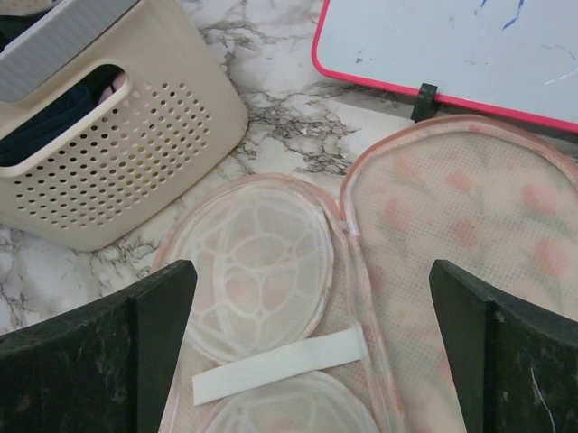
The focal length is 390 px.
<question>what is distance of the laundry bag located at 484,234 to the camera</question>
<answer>I'd say 28.4 centimetres.</answer>
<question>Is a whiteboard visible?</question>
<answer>yes</answer>
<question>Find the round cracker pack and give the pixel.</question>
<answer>I can't answer that: there isn't a round cracker pack in the photo.</answer>
